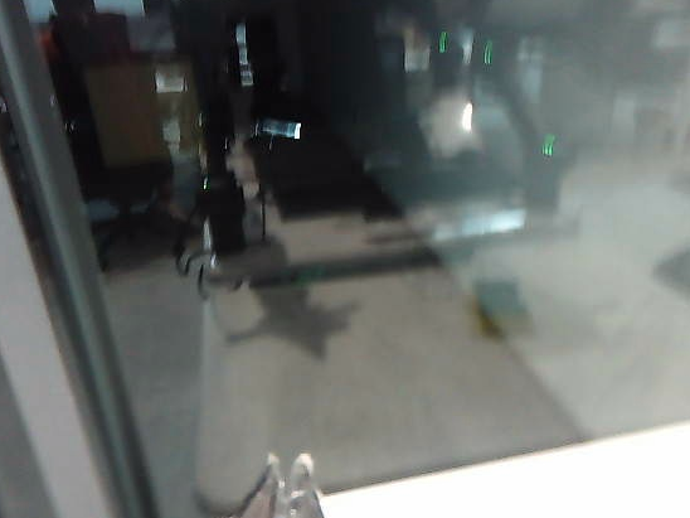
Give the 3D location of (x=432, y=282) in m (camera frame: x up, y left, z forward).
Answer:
(-0.039, -0.144, 0.937)

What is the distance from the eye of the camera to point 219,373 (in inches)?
29.29

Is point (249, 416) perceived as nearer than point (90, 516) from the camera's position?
No

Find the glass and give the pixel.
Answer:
[432,267]

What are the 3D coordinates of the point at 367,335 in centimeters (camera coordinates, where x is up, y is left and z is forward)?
(-10.9, -3.1, 81.1)

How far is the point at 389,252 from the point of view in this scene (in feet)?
3.326

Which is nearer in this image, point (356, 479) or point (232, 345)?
point (356, 479)

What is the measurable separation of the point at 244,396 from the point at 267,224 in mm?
513

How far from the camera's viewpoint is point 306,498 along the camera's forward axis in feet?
0.283

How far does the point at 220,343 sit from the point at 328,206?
0.491 meters

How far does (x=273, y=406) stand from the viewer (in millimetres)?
680

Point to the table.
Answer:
(583, 493)

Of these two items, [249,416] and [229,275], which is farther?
[229,275]

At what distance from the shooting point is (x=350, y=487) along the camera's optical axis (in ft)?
1.870

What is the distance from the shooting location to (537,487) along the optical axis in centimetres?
55.7

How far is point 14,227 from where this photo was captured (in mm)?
346

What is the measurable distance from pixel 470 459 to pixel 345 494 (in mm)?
136

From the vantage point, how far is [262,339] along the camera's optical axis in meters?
0.812

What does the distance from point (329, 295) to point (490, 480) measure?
0.423 meters
